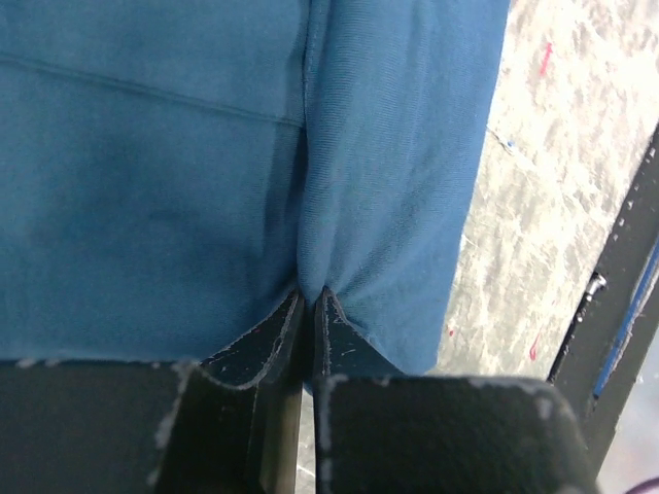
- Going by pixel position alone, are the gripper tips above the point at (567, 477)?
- yes
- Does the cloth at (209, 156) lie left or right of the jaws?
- left
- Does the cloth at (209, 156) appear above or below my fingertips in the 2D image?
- above
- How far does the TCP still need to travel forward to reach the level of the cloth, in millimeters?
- 18 mm
